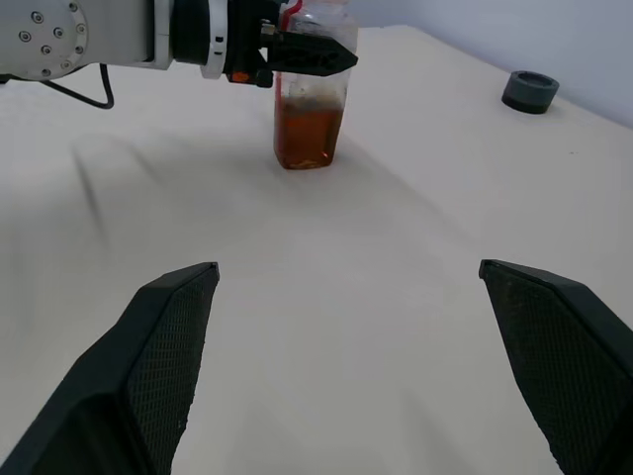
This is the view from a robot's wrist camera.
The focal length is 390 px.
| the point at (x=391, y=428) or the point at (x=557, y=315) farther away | the point at (x=391, y=428) |
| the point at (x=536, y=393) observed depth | 7.8cm |
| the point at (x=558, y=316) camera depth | 7.3cm |
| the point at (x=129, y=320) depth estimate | 6.8cm |
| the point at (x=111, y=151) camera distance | 35.1cm |
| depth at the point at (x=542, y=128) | 48.9cm |
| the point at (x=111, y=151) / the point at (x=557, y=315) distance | 37.1cm |
